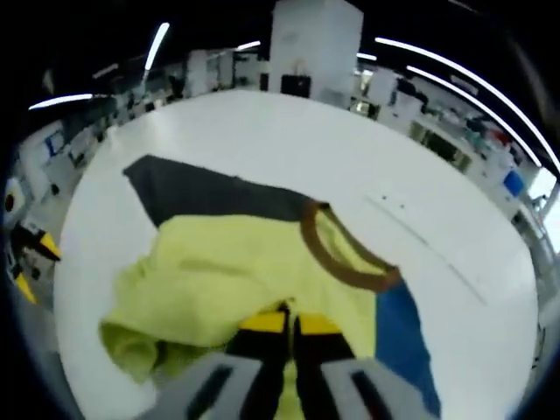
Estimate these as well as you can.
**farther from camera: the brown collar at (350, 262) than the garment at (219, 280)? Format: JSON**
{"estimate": true}

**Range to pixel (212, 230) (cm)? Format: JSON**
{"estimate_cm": 20.4}

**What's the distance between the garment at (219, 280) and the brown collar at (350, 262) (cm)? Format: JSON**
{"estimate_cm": 13.3}

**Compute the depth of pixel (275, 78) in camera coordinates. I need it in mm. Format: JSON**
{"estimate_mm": 2201}

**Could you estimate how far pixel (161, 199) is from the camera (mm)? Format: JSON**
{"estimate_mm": 239}

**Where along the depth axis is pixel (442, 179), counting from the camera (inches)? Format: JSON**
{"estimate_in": 15.5}

